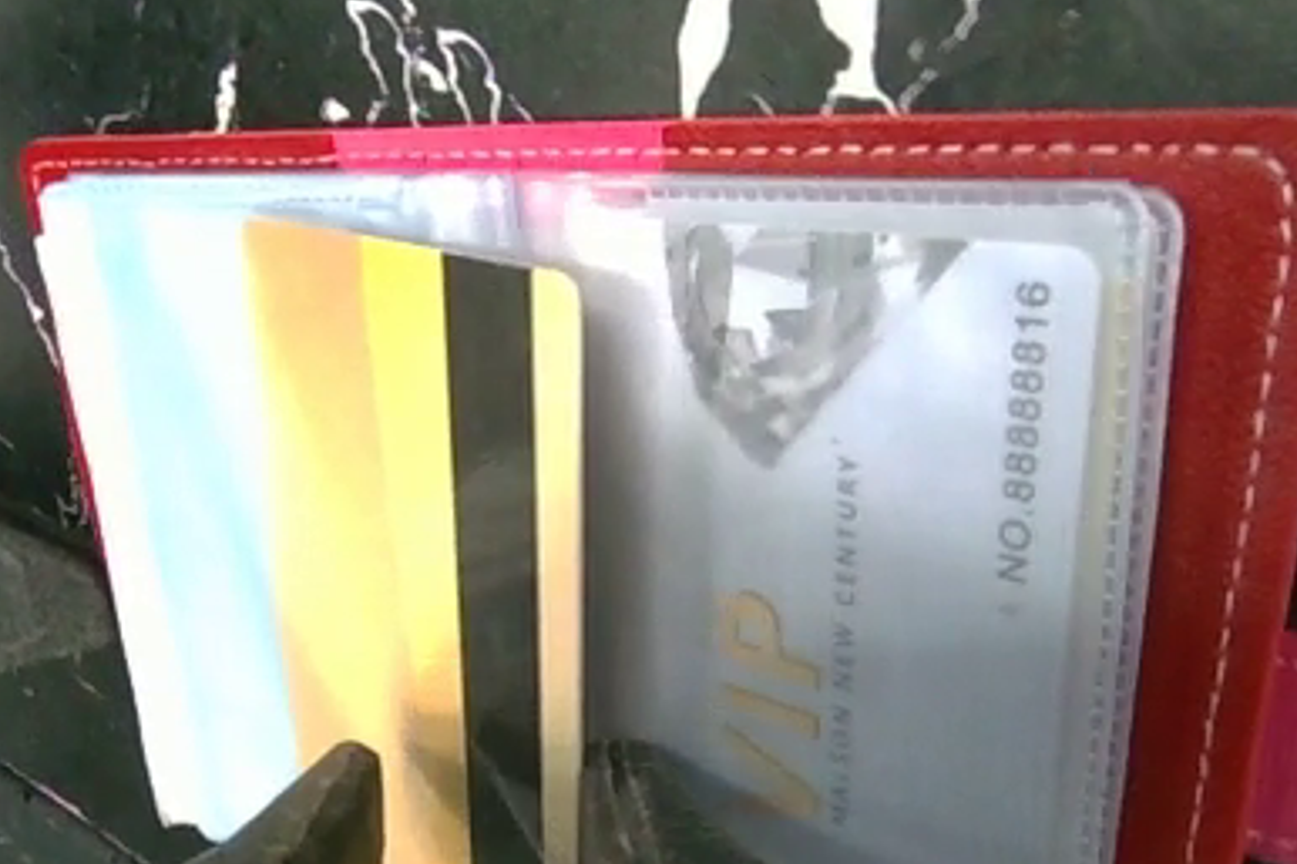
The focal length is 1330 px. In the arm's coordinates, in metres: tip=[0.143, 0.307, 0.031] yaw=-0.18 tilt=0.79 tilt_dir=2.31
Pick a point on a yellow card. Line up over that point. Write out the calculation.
Yellow card: pixel (388, 573)
Where the gripper would land: (498, 755)
Error right in the image ≈ -0.016 m
Error up in the image ≈ 0.017 m
Image right, in the arm's axes = (cos(yaw), sin(yaw)) = (cos(-0.18), sin(-0.18)) = (0.984, -0.179)
Image up, in the arm's axes = (-sin(yaw), cos(yaw)) = (0.179, 0.984)
Move = error right · image right + error up · image up = -0.016 · (0.984, -0.179) + 0.017 · (0.179, 0.984) = (-0.013, 0.020) m
Target = tip + move = (0.143, 0.307) + (-0.013, 0.020) = (0.130, 0.327) m
Distance to move = √((-0.013)² + 0.020²) = 0.024 m
Lined up before moving (within 0.02 m)? 0.024 ≥ 0.02, so no
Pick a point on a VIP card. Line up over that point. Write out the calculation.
VIP card: pixel (922, 542)
Where the gripper would land: (498, 755)
Error right in the image ≈ 0.045 m
Error up in the image ≈ 0.037 m
Image right, in the arm's axes = (cos(yaw), sin(yaw)) = (cos(-0.18), sin(-0.18)) = (0.984, -0.179)
Image up, in the arm's axes = (-sin(yaw), cos(yaw)) = (0.179, 0.984)
Move = error right · image right + error up · image up = 0.045 · (0.984, -0.179) + 0.037 · (0.179, 0.984) = (0.051, 0.028) m
Target = tip + move = (0.143, 0.307) + (0.051, 0.028) = (0.194, 0.335) m
Distance to move = √(0.051² + 0.028²) = 0.058 m
Lined up before moving (within 0.02 m)? 0.058 ≥ 0.02, so no
